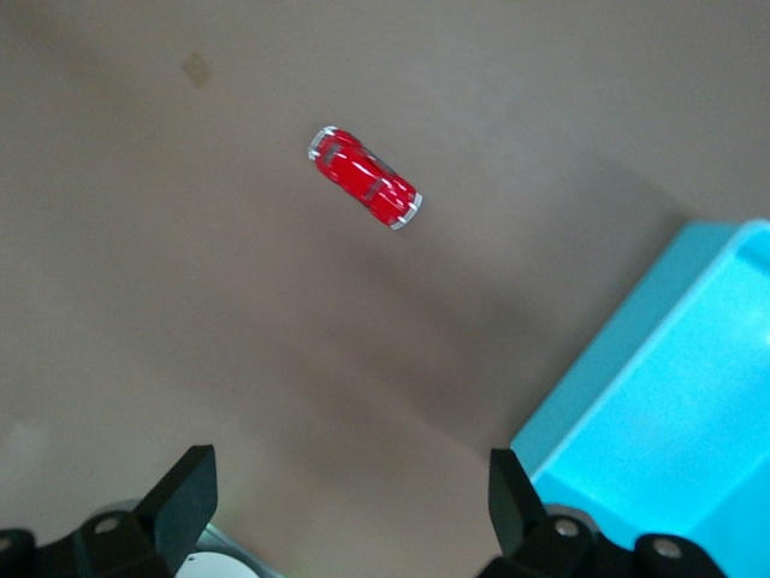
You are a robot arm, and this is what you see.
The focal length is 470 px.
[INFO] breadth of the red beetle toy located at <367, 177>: 1.7 inches.
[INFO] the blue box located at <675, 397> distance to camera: 18.8 inches.
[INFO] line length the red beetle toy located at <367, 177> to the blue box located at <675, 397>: 15.2 inches.
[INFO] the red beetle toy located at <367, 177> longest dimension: 4.7 inches.
